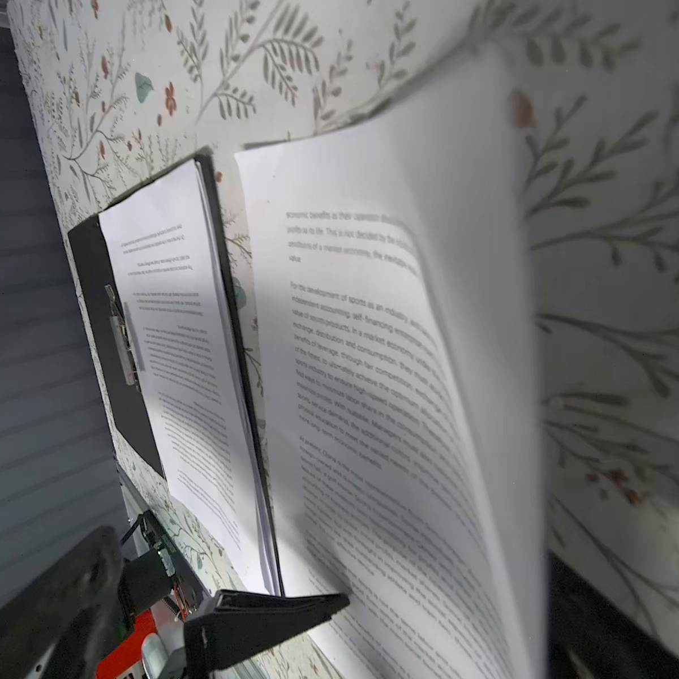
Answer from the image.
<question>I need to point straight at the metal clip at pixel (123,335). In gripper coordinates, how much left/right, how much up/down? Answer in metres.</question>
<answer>Shift 0.191 metres left and 0.094 metres down.</answer>
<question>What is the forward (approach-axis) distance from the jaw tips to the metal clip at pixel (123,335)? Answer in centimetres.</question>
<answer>About 29.1 centimetres along the axis.</answer>
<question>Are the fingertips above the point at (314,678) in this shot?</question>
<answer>Yes.</answer>
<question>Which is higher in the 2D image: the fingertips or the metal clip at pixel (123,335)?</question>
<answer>In the 2D image, the metal clip at pixel (123,335) appears higher than the fingertips.</answer>
